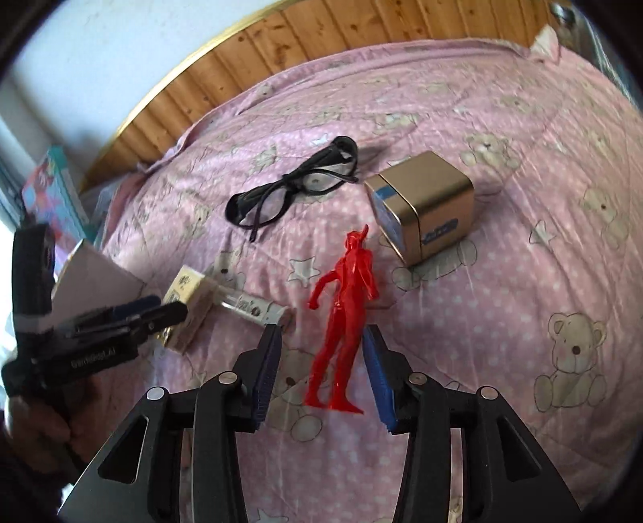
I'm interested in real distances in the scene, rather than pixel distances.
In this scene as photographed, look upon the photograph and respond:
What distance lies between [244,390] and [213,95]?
2.219ft

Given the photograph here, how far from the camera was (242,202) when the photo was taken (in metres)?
0.236

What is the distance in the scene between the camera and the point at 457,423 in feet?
0.203

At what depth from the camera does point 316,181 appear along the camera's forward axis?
23.5cm

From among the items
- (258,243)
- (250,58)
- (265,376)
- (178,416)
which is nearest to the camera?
(178,416)

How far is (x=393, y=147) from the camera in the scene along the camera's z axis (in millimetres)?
220

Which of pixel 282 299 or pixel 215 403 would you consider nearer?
pixel 215 403

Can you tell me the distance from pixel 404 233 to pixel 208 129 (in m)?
0.643

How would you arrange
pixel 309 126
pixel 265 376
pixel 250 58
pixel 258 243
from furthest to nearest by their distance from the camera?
pixel 250 58 > pixel 309 126 > pixel 258 243 > pixel 265 376

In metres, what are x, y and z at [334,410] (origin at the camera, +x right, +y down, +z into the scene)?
(0.009, 0.082, 0.123)

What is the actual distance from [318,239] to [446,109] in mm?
226

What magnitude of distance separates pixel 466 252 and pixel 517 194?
7.3cm

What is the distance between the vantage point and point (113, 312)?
0.568 ft

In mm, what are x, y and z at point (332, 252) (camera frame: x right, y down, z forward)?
(10, -10, 184)

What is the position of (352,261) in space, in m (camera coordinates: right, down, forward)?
(0.020, -0.003, 0.146)

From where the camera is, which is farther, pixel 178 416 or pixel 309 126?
pixel 309 126

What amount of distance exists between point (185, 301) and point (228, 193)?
0.176 m

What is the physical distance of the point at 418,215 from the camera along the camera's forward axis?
4.64 inches

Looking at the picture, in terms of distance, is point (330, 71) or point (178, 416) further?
point (330, 71)

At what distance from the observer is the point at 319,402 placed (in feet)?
0.424

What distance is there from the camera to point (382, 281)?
6.08 inches

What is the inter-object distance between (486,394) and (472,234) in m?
0.112

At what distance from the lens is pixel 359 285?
0.140 metres
